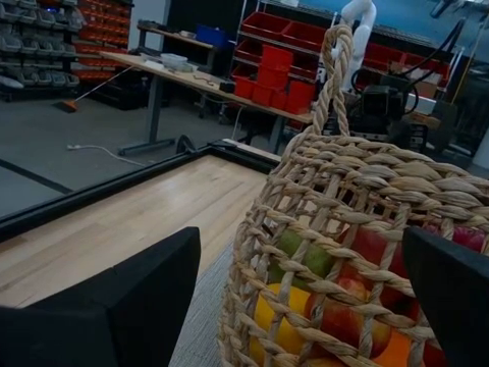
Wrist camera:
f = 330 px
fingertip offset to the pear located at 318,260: 1.3 cm to the right; 4.8 cm down; 6.5 cm forward
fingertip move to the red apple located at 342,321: 2.4 cm to the right; 6.8 cm down; 3.9 cm forward
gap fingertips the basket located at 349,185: 9.8 cm
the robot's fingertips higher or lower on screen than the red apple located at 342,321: higher
